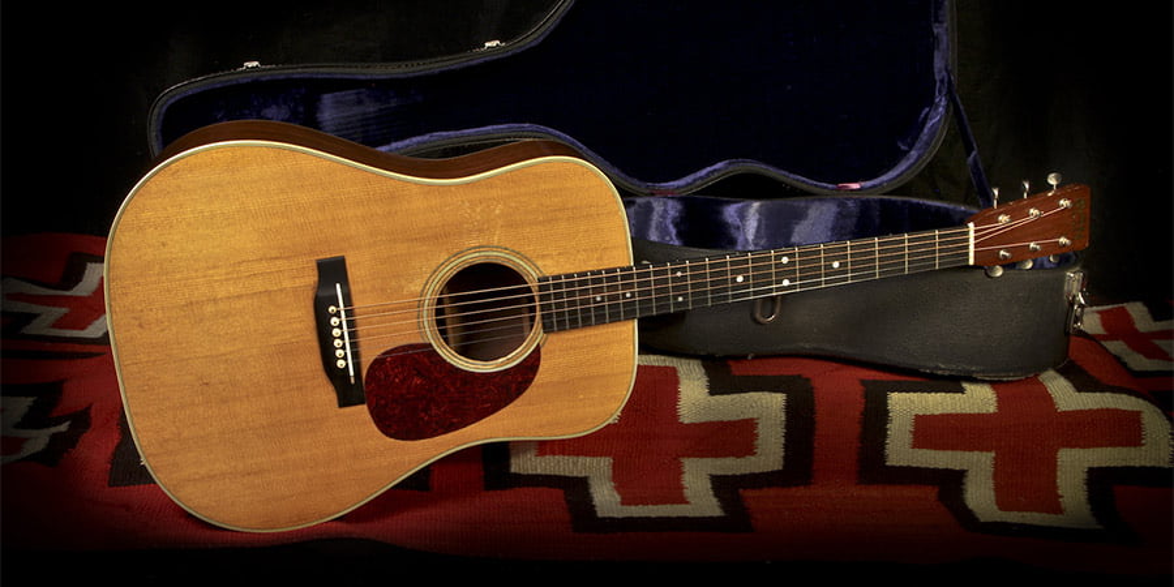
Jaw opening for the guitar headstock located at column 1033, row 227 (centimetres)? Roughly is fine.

I'd say 7 centimetres.

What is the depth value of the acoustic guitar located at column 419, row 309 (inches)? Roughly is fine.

Roughly 39 inches.

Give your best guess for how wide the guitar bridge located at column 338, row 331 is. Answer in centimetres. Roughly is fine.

Close to 4 centimetres.

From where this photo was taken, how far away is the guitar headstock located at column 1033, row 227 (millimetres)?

1122 millimetres or so.

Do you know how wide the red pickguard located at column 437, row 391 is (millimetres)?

About 95 millimetres.

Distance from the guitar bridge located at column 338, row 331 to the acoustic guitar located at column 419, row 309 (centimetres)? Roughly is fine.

Approximately 8 centimetres.

